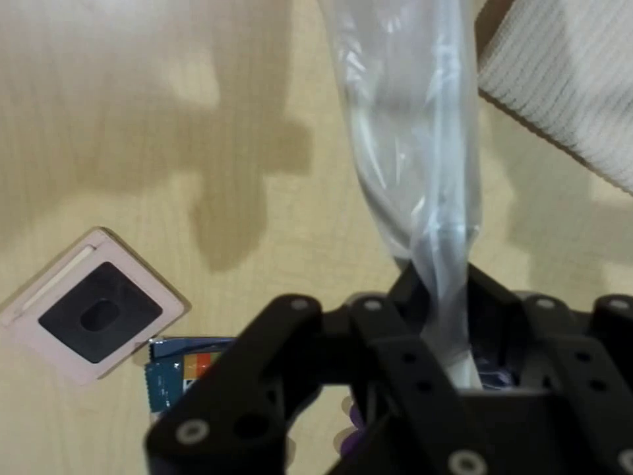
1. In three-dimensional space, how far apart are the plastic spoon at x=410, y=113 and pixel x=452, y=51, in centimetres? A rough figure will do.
2
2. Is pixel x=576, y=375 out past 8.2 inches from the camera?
no
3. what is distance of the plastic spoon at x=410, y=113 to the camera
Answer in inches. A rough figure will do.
6
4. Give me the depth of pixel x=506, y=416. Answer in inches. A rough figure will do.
3
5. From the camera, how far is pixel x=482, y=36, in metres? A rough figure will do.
0.25
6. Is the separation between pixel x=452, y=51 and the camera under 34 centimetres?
yes
